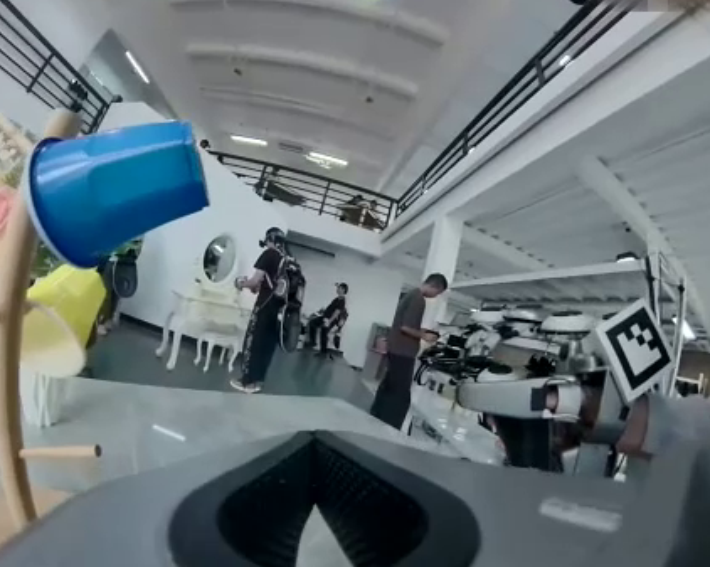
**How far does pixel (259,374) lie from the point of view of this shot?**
215cm.

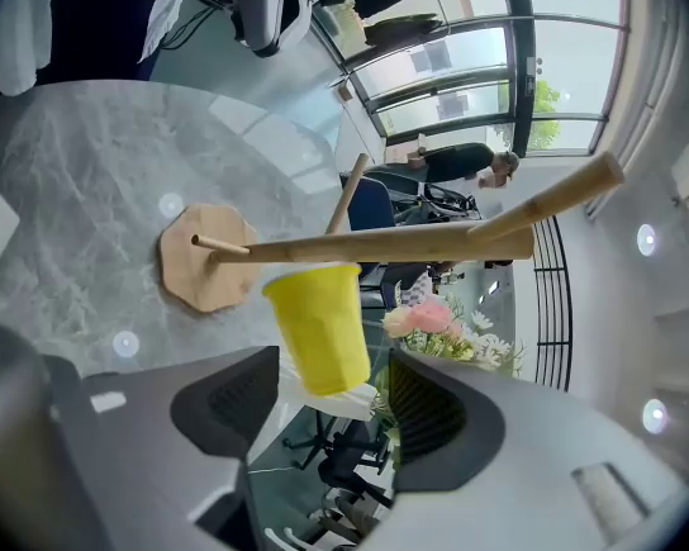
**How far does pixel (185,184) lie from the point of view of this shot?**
20cm.

